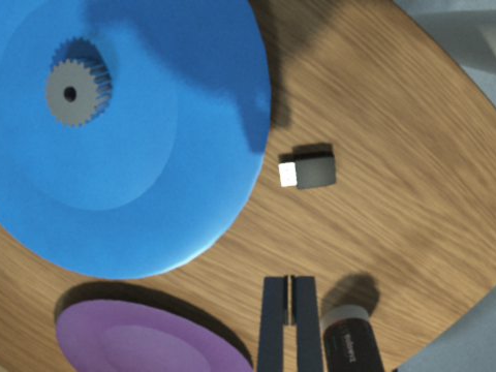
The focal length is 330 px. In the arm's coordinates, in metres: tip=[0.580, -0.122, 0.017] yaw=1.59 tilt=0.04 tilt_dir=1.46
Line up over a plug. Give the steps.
Plug: at (309, 169)
Spot straight below the gripper: (283, 195)
Gap right in the picture ≈ 0.015 m
Gap up in the picture ≈ 0.023 m
Picture right, in the arm's axes = (cos(yaw), sin(yaw)) = (cos(1.59), sin(1.59)) = (-0.019, 1.000)
Picture up, in the arm's axes = (-sin(yaw), cos(yaw)) = (-1.000, -0.019)
Move = gap right × picture right + gap up × picture up = 0.015 × (-0.019, 1.000) + 0.023 × (-1.000, -0.019) = (-0.023, 0.015) m
New position = tip + move = (0.580, -0.122) + (-0.023, 0.015) = (0.557, -0.107) m
Distance to move = √((-0.023)² + 0.015²) = 0.027 m
Lined up to begin with (within 0.02 m)? 0.027 ≥ 0.02, so no
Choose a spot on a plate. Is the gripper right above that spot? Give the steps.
Plate: at (132, 155)
Spot straight below the gripper: (283, 195)
Gap right in the picture ≈ -0.094 m
Gap up in the picture ≈ 0.034 m
Picture right, in the arm's axes = (cos(yaw), sin(yaw)) = (cos(1.59), sin(1.59)) = (-0.019, 1.000)
Picture up, in the arm's axes = (-sin(yaw), cos(yaw)) = (-1.000, -0.019)
Move = gap right × picture right + gap up × picture up = -0.094 × (-0.019, 1.000) + 0.034 × (-1.000, -0.019) = (-0.032, -0.095) m
New position = tip + move = (0.580, -0.122) + (-0.032, -0.095) = (0.548, -0.217) m
Distance to move = √((-0.032)² + (-0.095)²) = 0.100 m
Lined up (within 0.02 m)? 0.100 ≥ 0.02, so no
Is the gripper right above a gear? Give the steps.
Gear: at (86, 86)
Spot straight below the gripper: (283, 195)
Gap right in the picture ≈ -0.108 m
Gap up in the picture ≈ 0.083 m
Picture right, in the arm's axes = (cos(yaw), sin(yaw)) = (cos(1.59), sin(1.59)) = (-0.019, 1.000)
Picture up, in the arm's axes = (-sin(yaw), cos(yaw)) = (-1.000, -0.019)
Move = gap right × picture right + gap up × picture up = -0.108 × (-0.019, 1.000) + 0.083 × (-1.000, -0.019) = (-0.081, -0.110) m
New position = tip + move = (0.580, -0.122) + (-0.081, -0.110) = (0.499, -0.232) m
Distance to move = √((-0.081)² + (-0.110)²) = 0.137 m
Lined up (within 0.02 m)? 0.137 ≥ 0.02, so no
